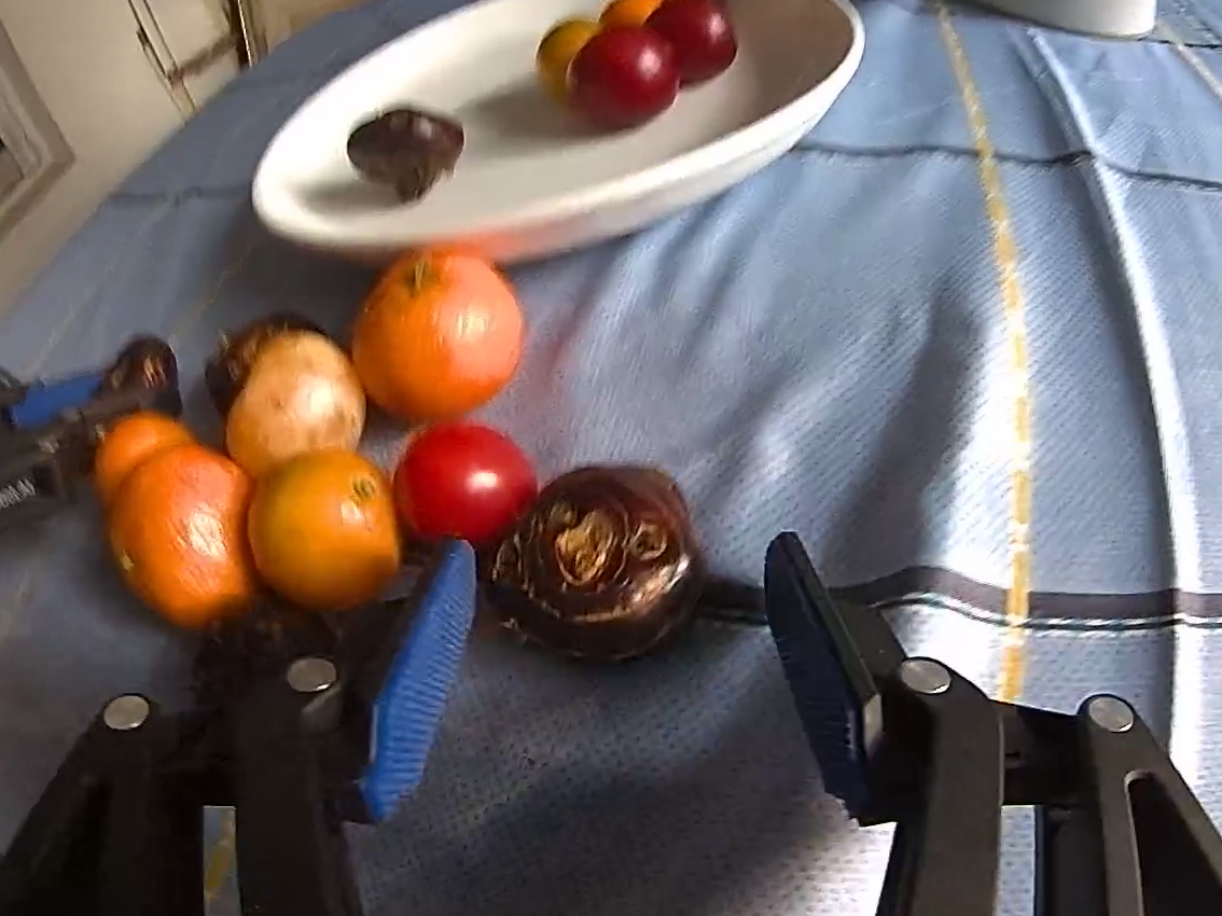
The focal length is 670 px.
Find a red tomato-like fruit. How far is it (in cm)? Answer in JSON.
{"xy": [464, 484], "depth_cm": 13.2}
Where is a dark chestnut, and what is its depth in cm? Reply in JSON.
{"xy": [596, 571], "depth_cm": 11.6}
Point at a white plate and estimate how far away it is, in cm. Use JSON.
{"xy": [542, 182], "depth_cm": 23.2}
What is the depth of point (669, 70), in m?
0.224
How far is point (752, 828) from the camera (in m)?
0.095
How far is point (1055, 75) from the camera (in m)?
0.232
